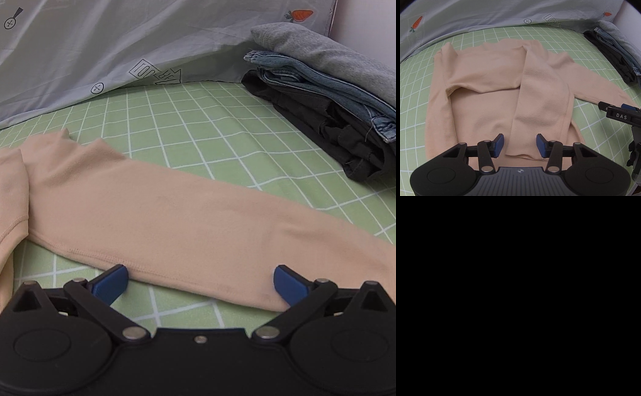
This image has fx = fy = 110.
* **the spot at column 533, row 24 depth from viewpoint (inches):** 14.7
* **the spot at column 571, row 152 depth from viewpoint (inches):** 3.5
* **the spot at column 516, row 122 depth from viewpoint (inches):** 6.8
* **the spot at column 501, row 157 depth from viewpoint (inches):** 6.1
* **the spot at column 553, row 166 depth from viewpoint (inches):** 2.5
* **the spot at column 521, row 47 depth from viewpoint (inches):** 10.5
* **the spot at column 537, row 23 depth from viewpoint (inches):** 15.0
